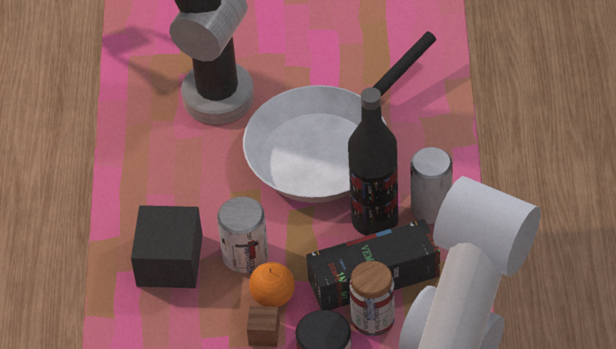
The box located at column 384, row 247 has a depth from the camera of 3.01 m.
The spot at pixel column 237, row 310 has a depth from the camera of 3.04 m.
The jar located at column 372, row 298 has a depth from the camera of 2.91 m.
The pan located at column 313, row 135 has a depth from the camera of 3.25 m.
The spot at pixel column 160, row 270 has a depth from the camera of 3.03 m.
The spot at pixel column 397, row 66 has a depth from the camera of 3.26 m.
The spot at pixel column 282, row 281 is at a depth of 2.99 m.
